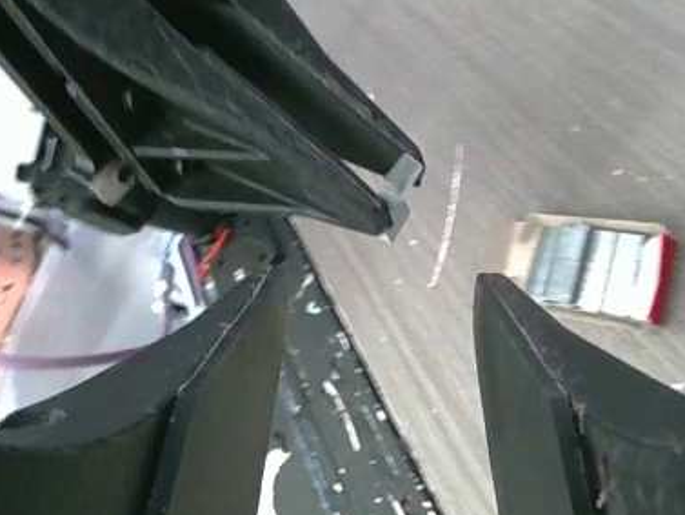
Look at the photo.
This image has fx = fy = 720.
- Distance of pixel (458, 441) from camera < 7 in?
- no
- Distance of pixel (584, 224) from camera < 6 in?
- no
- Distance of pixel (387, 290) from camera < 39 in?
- yes
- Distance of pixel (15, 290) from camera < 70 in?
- yes
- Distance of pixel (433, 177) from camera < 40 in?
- yes
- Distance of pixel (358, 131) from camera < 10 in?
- yes
